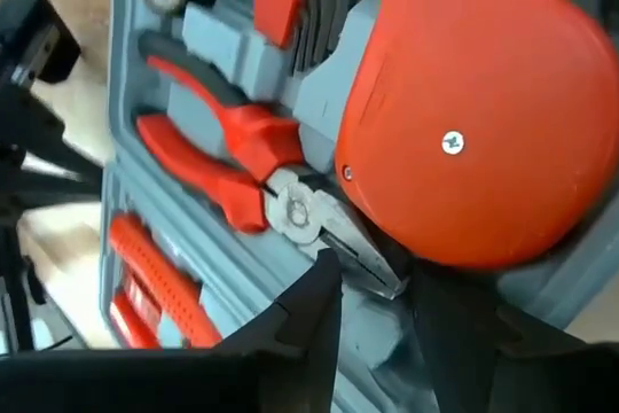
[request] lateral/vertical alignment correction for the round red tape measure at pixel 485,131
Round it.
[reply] Right by 2 centimetres, then up by 4 centimetres
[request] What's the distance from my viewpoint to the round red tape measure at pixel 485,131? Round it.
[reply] 7 centimetres
